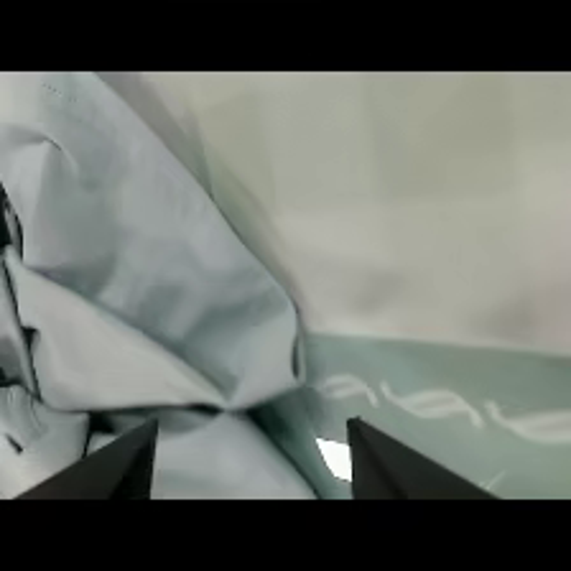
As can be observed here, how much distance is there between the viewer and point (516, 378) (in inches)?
5.82

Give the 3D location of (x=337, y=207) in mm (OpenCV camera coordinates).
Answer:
(27, -33, 175)

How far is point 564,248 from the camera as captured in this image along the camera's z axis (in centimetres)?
13.2

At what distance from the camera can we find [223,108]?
19.9 cm

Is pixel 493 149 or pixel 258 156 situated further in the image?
pixel 258 156

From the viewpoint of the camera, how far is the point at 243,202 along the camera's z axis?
8.05 inches

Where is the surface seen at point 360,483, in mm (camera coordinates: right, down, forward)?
(35, 51, 182)

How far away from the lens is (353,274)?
0.583ft

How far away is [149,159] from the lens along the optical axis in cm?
23.0

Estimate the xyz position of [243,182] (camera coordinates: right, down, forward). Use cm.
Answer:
(-0.1, -4.7, 20.2)

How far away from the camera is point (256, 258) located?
0.208 m

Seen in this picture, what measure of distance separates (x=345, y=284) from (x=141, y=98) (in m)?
0.117

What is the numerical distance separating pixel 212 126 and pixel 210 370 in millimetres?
94

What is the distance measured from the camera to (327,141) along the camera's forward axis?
171mm

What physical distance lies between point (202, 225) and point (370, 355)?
0.268 ft

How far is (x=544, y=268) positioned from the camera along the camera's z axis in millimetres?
136

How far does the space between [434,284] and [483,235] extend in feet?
0.063

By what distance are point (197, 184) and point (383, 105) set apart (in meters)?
0.084

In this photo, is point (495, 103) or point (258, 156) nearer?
point (495, 103)

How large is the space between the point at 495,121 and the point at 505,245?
1.15 inches
